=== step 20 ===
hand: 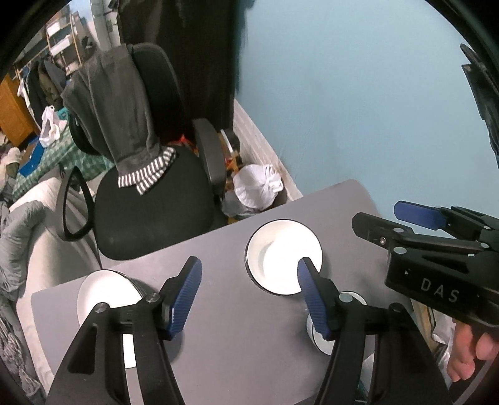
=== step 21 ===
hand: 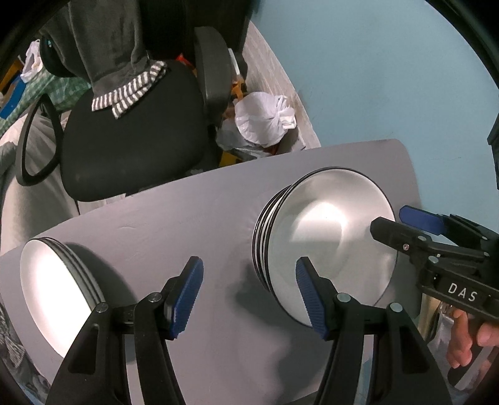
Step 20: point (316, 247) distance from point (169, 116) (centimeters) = 61.5
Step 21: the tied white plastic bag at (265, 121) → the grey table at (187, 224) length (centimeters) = 49.5
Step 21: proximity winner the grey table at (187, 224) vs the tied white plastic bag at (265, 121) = grey table
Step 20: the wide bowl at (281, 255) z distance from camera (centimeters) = 32.1
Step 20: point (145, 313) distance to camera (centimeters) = 6.2
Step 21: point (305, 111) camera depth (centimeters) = 53.6
